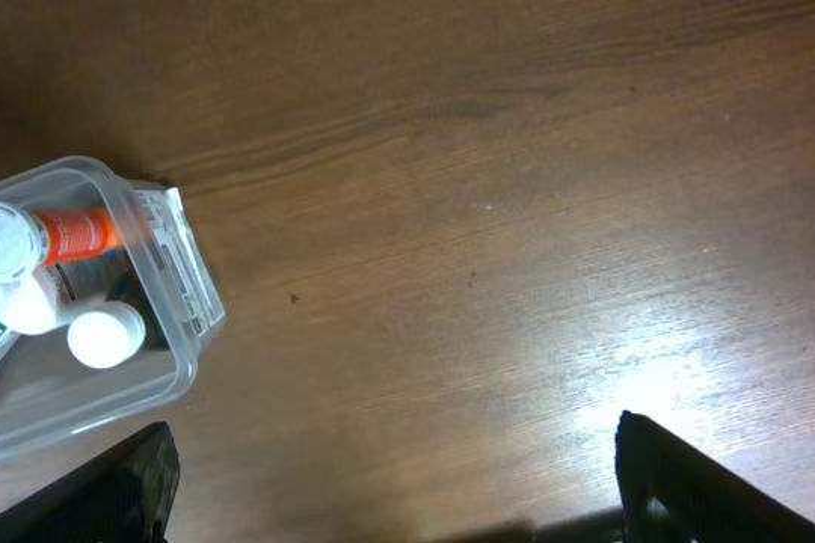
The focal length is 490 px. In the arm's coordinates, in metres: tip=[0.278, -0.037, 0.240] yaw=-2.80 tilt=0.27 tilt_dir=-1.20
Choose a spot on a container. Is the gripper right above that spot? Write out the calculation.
Container: at (53, 385)
Spot straight below the gripper: (380, 264)
Error right in the picture ≈ -0.244 m
Error up in the picture ≈ -0.095 m
Picture right, in the arm's axes = (cos(yaw), sin(yaw)) = (cos(-2.80), sin(-2.80)) = (-0.942, -0.335)
Picture up, in the arm's axes = (-sin(yaw), cos(yaw)) = (0.335, -0.942)
Move = error right × picture right + error up × picture up = -0.244 × (-0.942, -0.335) + (-0.095) × (0.335, -0.942) = (0.198, 0.171) m
New position = tip + move = (0.278, -0.037) + (0.198, 0.171) = (0.476, 0.134) m
Length of the move = √(0.198² + 0.171²) = 0.262 m
Lined up (within 0.02 m)? 0.262 ≥ 0.02, so no
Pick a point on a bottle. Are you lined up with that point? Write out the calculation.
Bottle: at (9, 240)
Spot straight below the gripper: (380, 264)
Error right in the picture ≈ -0.154 m
Error up in the picture ≈ 0.028 m
Picture right, in the arm's axes = (cos(yaw), sin(yaw)) = (cos(-2.80), sin(-2.80)) = (-0.942, -0.335)
Picture up, in the arm's axes = (-sin(yaw), cos(yaw)) = (0.335, -0.942)
Move = error right × picture right + error up × picture up = -0.154 × (-0.942, -0.335) + 0.028 × (0.335, -0.942) = (0.154, 0.025) m
New position = tip + move = (0.278, -0.037) + (0.154, 0.025) = (0.432, -0.012) m
Length of the move = √(0.154² + 0.025²) = 0.156 m
Lined up (within 0.02 m)? 0.156 ≥ 0.02, so no
